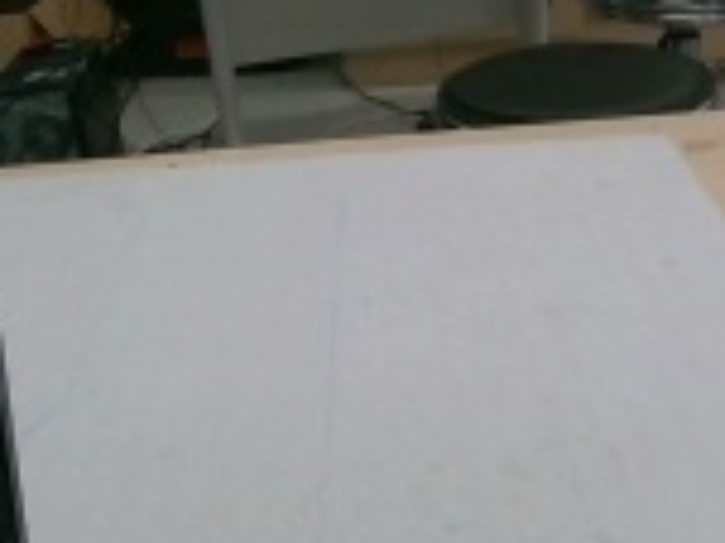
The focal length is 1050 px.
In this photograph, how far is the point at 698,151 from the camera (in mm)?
449

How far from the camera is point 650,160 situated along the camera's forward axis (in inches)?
15.22

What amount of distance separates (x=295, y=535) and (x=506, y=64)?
45.22 inches

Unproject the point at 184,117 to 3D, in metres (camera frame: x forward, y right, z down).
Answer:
(2.634, -0.444, -0.381)

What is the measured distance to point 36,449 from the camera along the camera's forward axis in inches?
10.05

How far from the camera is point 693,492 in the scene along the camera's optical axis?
0.719 feet

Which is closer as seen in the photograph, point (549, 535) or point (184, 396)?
point (549, 535)

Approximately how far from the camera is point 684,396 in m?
0.252

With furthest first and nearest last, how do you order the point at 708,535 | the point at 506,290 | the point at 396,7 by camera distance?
the point at 396,7
the point at 506,290
the point at 708,535

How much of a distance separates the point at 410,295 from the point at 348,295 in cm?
1.9

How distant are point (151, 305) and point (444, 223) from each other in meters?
0.102

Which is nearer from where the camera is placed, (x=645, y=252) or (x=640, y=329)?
(x=640, y=329)

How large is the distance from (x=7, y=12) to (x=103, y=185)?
8.115 ft

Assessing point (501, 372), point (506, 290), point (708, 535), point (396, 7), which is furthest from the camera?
point (396, 7)

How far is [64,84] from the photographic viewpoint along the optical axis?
176.0cm

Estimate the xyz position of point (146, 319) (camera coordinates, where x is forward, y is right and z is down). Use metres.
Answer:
(0.312, -0.065, 0.015)

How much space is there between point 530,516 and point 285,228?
17.2 centimetres

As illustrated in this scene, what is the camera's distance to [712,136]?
1.518 ft

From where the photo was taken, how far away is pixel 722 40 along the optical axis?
2.634 m

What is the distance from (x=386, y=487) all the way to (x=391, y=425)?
0.024 metres

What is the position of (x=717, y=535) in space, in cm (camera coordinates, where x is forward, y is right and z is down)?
(20.7, 7.1, 5.3)

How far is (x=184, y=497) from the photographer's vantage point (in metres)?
0.233
